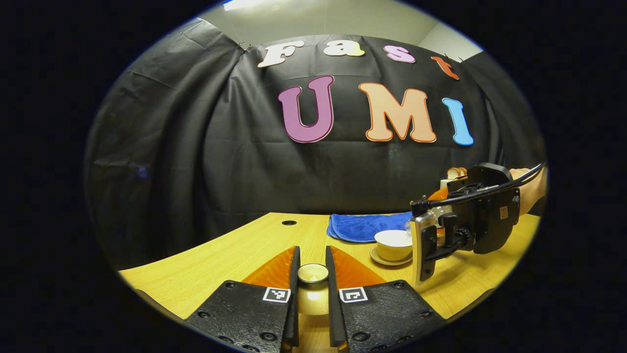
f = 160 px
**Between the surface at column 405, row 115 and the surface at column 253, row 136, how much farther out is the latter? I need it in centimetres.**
16.2 centimetres

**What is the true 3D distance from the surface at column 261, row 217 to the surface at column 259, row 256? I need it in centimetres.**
33.7 centimetres

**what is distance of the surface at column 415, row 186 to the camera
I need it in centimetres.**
56.4 centimetres

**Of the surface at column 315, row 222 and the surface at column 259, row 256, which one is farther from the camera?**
the surface at column 315, row 222

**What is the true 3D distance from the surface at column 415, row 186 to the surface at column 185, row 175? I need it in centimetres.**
95.0 centimetres

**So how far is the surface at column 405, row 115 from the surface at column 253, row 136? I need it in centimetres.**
69.2 centimetres

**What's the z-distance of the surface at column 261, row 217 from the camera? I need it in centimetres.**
59.3 centimetres

